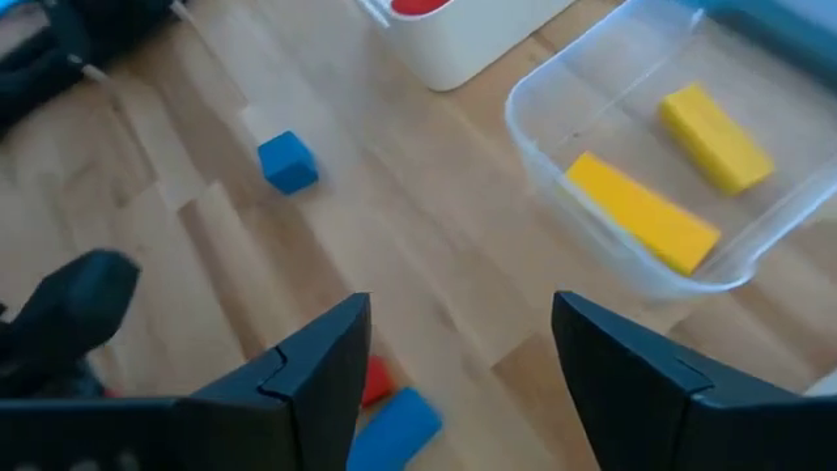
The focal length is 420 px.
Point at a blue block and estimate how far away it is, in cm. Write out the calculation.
Position in the image: (289, 165)
Edge pixels: (275, 138), (300, 189)
Span in the image = √((300 − 275)² + (189 − 138)²) = 57 px
Real span ≈ 4.1 cm
Distance = focal length × real span ÷ span in the image = 420 × 4.1 ÷ 57 = 30.2 cm
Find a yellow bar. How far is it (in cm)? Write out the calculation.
Position in the image: (678, 236)
Edge pixels: (572, 167), (704, 255)
Span in the image = √((704 − 572)² + (255 − 167)²) = 159 px
Real span ≈ 8.9 cm
Distance = focal length × real span ÷ span in the image = 420 × 8.9 ÷ 159 = 23.5 cm
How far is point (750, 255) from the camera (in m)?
0.244
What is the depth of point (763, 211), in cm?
25.0
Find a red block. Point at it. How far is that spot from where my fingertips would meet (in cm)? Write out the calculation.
Where the fingertips would meet: at (465, 309), depth ≈ 10.9 cm
Red block: at (379, 381), depth ≈ 25.5 cm
Forward = object depth − fingertip depth = 25.5 − 10.9 = 14.6 cm
Right of the fingertips ≈ -3.7 cm
Down from the fingertips ≈ 6.9 cm
Distance = √(forward² + right² + down²) = √(14.6² + (-3.7)² + 6.9²) = 16.6 cm
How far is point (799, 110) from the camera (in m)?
0.264
